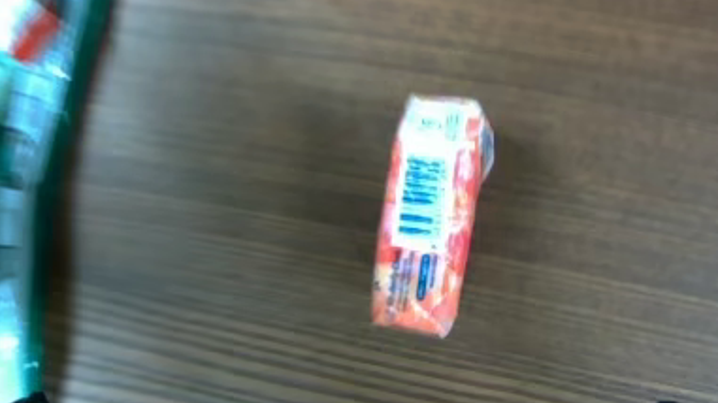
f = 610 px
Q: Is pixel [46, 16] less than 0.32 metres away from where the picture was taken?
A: yes
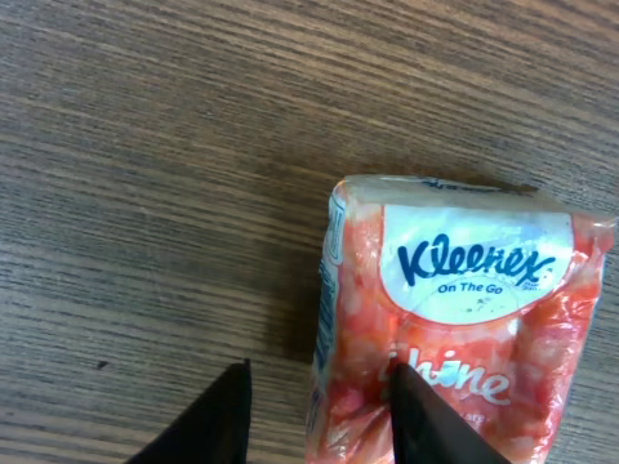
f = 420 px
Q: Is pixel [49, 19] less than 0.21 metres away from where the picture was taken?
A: yes
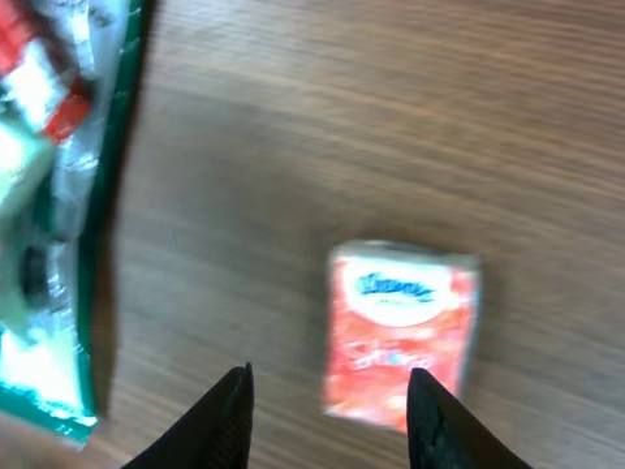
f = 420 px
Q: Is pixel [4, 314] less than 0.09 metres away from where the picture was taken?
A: no
